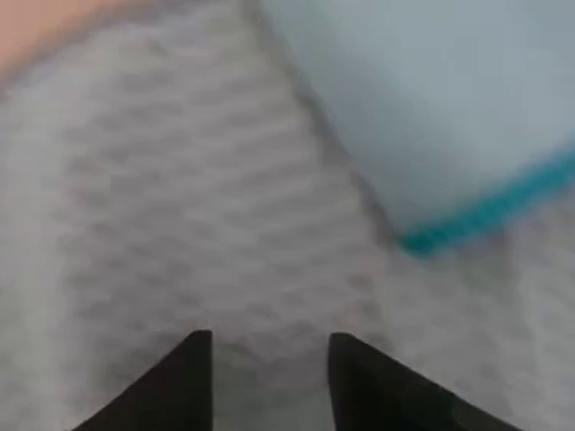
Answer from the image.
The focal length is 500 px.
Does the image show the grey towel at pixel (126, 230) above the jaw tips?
Yes
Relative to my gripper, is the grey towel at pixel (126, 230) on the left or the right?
Left
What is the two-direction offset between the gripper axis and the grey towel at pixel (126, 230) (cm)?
Left by 3.5 centimetres and up by 2.5 centimetres
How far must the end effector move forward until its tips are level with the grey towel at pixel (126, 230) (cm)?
Approx. 1.7 centimetres
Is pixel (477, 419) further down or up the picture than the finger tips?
Down
